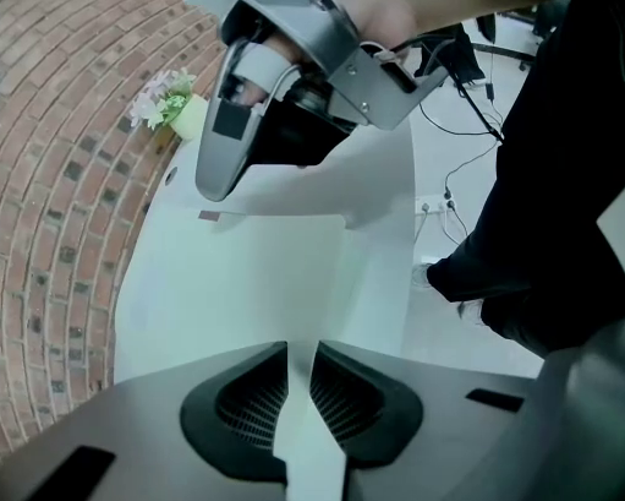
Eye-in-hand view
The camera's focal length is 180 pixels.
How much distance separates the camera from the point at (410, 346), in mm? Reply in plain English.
Seen from the camera, the point at (410, 346) lies at a depth of 709 millimetres.
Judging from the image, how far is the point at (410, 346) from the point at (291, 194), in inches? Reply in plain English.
The 3D distance between the point at (410, 346) and the point at (291, 194) comes to 32.5 inches.
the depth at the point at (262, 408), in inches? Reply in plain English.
The point at (262, 408) appears at a camera distance of 3.1 inches.
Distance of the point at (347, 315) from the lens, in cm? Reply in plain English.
The point at (347, 315) has a depth from the camera of 15.6 centimetres.
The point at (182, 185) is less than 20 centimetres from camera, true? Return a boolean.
false
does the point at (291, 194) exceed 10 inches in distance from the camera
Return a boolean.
false
